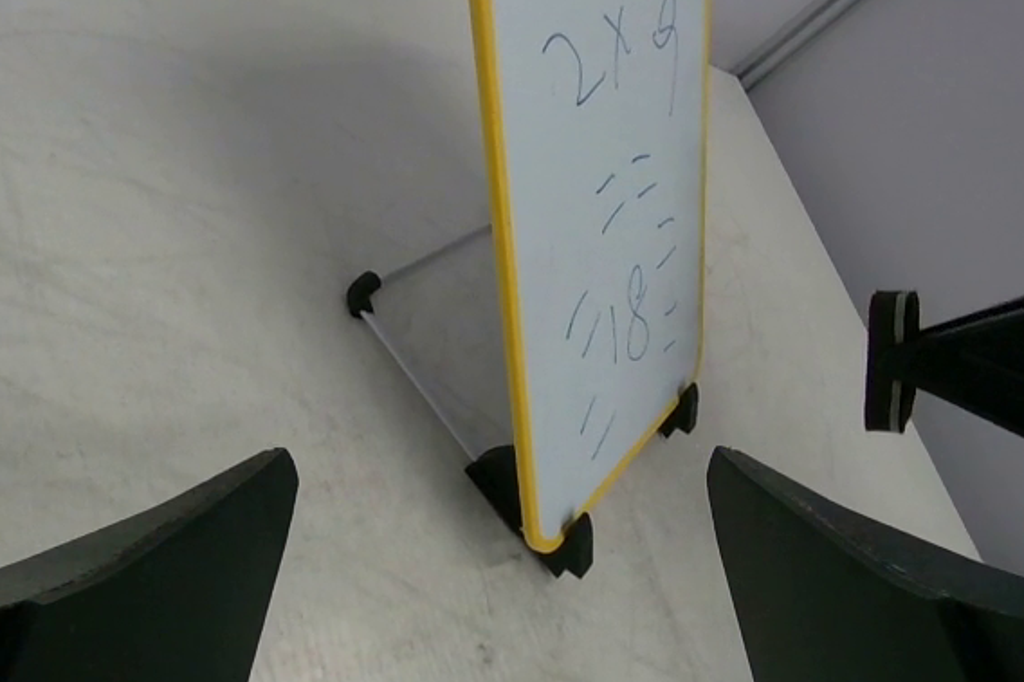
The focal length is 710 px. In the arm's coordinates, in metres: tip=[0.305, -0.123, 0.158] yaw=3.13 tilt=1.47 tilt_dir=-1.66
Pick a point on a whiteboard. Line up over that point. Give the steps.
Whiteboard: pixel (608, 213)
Going straight down, the gripper lands at: (249, 612)
Gap right in the picture ≈ 0.089 m
Gap up in the picture ≈ 0.165 m
Picture right, in the arm's axes = (cos(yaw), sin(yaw)) = (cos(3.13), sin(3.13)) = (-1.000, 0.012)
Picture up, in the arm's axes = (-sin(yaw), cos(yaw)) = (-0.012, -1.000)
Move = gap right × picture right + gap up × picture up = 0.089 × (-1.000, 0.012) + 0.165 × (-0.012, -1.000) = (-0.091, -0.164) m
Target = tip + move = (0.305, -0.123) + (-0.091, -0.164) = (0.214, -0.287) m
Length of the move = √((-0.091)² + (-0.164)²) = 0.188 m
Lined up already (within 0.02 m)? 0.188 ≥ 0.02, so no
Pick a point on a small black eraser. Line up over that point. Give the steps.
Small black eraser: pixel (893, 359)
Going straight down, the gripper lands at: (249, 612)
Gap right in the picture ≈ 0.242 m
Gap up in the picture ≈ 0.130 m
Picture right, in the arm's axes = (cos(yaw), sin(yaw)) = (cos(3.13), sin(3.13)) = (-1.000, 0.012)
Picture up, in the arm's axes = (-sin(yaw), cos(yaw)) = (-0.012, -1.000)
Move = gap right × picture right + gap up × picture up = 0.242 × (-1.000, 0.012) + 0.130 × (-0.012, -1.000) = (-0.244, -0.127) m
Target = tip + move = (0.305, -0.123) + (-0.244, -0.127) = (0.061, -0.250) m
Length of the move = √((-0.244)² + (-0.127)²) = 0.275 m
Lined up already (within 0.02 m)? 0.275 ≥ 0.02, so no
